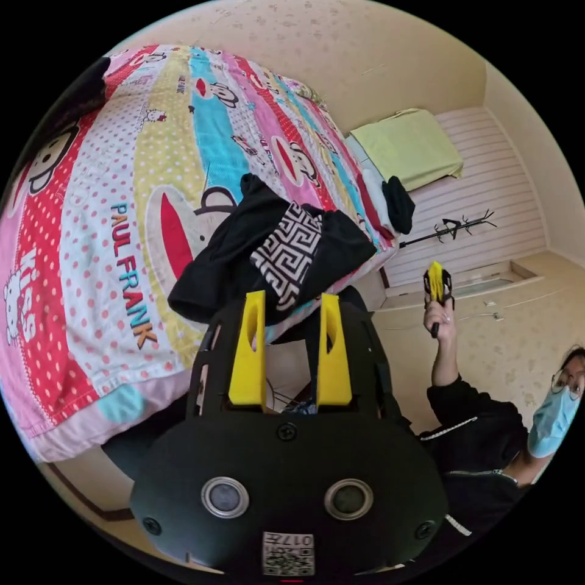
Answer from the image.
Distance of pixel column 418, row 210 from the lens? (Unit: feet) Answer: 5.4
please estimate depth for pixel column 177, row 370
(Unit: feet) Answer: 0.5
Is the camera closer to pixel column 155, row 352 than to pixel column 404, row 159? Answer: Yes
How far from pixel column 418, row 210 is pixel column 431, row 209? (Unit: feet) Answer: 0.6
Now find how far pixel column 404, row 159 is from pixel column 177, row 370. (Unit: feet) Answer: 7.6
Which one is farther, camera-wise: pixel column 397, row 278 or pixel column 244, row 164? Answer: pixel column 397, row 278
